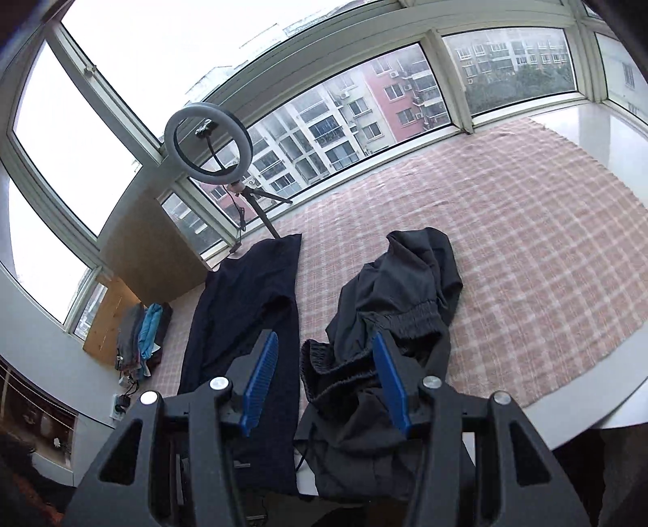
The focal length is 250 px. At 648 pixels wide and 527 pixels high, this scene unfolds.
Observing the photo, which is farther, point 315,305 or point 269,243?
point 269,243

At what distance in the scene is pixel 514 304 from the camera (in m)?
0.267

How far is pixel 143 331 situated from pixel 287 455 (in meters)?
0.711

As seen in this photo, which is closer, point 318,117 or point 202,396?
point 202,396

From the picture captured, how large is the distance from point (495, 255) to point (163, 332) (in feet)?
3.341

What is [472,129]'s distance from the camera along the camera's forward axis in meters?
0.525

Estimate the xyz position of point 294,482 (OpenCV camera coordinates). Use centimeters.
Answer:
(-4.2, 32.0, 27.2)

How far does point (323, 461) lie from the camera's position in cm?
26.9

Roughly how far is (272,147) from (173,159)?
303 millimetres

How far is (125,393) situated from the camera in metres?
0.740

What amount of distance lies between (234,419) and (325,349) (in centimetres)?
31.0

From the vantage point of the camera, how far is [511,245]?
316 mm

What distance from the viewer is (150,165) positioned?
59.8 centimetres

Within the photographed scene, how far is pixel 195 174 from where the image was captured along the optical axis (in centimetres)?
57.3

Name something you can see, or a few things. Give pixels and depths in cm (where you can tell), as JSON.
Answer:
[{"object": "checked blanket", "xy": [527, 243], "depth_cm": 29.8}, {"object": "ring light", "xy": [209, 140]}, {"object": "window", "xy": [344, 122]}]

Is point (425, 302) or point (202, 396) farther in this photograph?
point (425, 302)

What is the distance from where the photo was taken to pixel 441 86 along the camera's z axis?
1.582ft

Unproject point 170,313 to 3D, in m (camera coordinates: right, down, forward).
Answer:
(-0.604, 0.178, 0.850)
